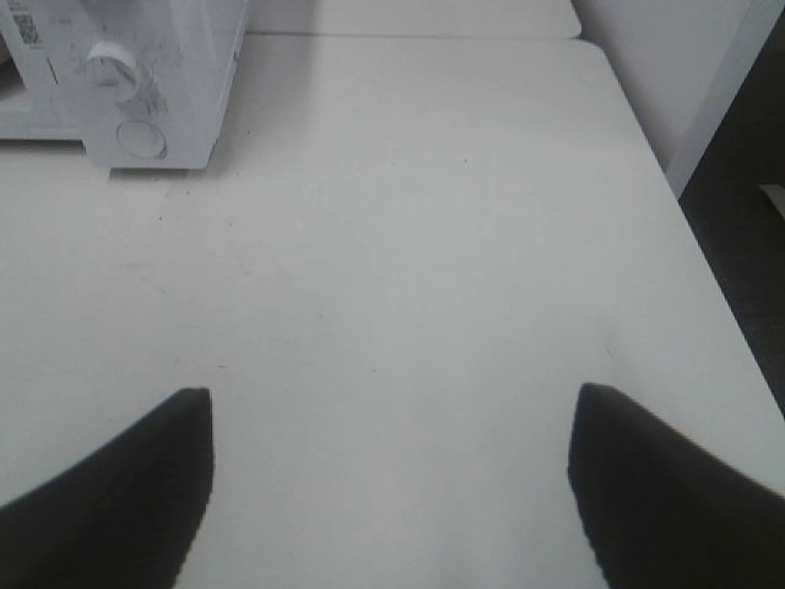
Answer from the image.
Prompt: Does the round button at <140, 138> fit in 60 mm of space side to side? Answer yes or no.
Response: yes

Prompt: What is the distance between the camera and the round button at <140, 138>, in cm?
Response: 48.4 cm

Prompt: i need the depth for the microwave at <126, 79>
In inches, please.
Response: 16.8 in

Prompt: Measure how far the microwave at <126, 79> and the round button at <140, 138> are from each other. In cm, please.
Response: 6.5 cm

